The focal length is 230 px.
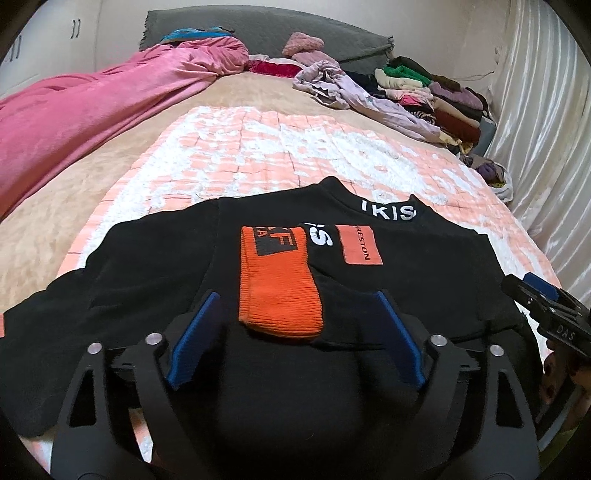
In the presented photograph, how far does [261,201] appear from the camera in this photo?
0.685 ft

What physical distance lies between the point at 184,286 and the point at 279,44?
1910 mm

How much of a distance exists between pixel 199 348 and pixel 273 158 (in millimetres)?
284

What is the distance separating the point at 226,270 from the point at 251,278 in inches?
0.74

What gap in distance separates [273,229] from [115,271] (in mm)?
125

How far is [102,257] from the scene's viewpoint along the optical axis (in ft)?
0.405

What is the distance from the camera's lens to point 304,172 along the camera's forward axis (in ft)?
0.992

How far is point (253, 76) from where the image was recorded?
1.032 m

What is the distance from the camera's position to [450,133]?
1.370 metres

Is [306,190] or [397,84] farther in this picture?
[397,84]

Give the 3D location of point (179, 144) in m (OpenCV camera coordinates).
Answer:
(-0.184, -0.144, 0.309)

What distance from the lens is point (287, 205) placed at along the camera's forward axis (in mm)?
212

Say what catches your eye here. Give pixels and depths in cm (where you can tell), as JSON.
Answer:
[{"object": "orange cuff", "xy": [276, 288], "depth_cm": 14.7}, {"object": "black sweater", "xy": [405, 296], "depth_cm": 17.4}, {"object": "pink duvet", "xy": [92, 118]}]

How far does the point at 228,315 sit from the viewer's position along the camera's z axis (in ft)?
0.438

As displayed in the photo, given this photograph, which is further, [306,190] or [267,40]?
[267,40]

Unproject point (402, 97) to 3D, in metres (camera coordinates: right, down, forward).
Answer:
(0.771, -0.993, 1.287)

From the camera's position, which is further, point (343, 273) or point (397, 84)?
point (397, 84)

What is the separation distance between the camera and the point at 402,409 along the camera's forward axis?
0.106m
